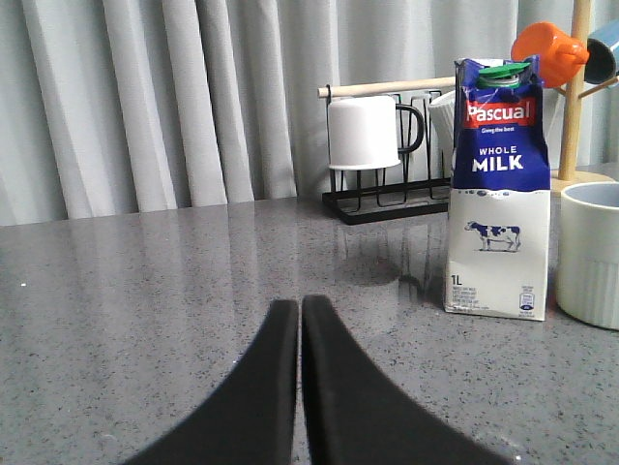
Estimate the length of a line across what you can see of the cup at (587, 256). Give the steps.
Physical size ≈ 11.5 cm
Edges: (587, 183), (587, 323)
Apparent size = 323 − 183 = 140 px
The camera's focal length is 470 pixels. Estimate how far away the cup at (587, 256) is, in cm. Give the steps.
Depth = focal length × physical size ÷ apparent size = 470 × 11.5 ÷ 140 = 38.6 cm
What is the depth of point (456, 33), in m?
0.782
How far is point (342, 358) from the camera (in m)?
0.084
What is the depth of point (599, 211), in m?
0.344
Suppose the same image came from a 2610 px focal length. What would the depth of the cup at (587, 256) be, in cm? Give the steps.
Depth = focal length × physical size ÷ apparent size = 2610 × 11.5 ÷ 140 = 214.4 cm
